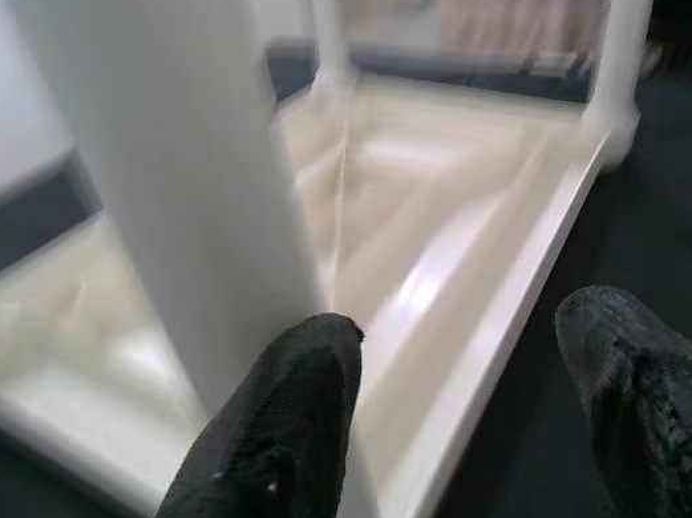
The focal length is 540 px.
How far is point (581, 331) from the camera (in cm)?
8.9
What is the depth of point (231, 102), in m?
0.083
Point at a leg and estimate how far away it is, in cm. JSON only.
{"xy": [169, 162], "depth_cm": 7.9}
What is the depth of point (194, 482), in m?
0.061
